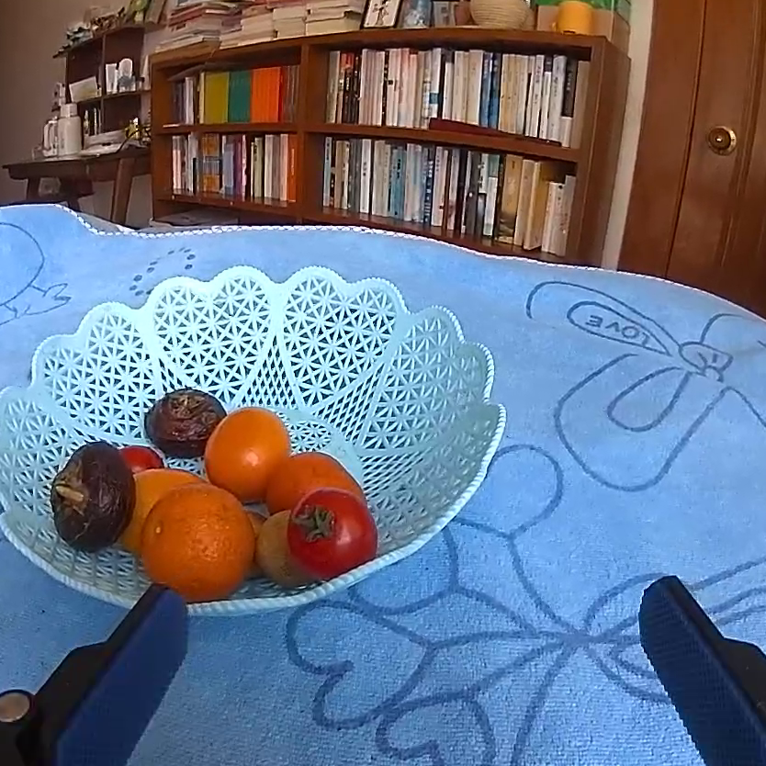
How far should the jaws open to grab the red tomato at (x=329, y=533)?
25 mm
How far away from the viewer does the red tomato at (x=329, y=533) sit?
154 mm
Tell me the distance between the camera and the basket at (x=375, y=384).
287 mm
